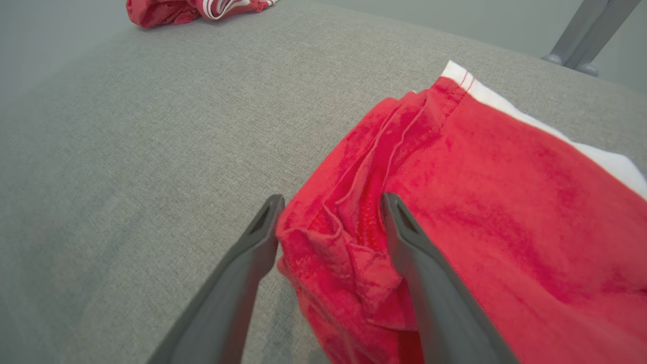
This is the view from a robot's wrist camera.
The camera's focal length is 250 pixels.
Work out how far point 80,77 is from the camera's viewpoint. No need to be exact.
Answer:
The depth is 300 millimeters.
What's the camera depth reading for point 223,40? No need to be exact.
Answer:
It's about 299 millimeters away.
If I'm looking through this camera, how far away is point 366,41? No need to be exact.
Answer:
275 millimeters from the camera.
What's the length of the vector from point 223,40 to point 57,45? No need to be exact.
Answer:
Around 568 millimeters.
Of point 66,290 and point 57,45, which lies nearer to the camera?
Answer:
Point 66,290 sits closer.
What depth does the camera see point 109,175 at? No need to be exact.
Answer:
Point 109,175 sits about 205 millimeters away.
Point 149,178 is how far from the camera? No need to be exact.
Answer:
Somewhere near 197 millimeters.
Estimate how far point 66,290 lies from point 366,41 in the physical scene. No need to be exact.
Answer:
Best guess: 345 millimeters.
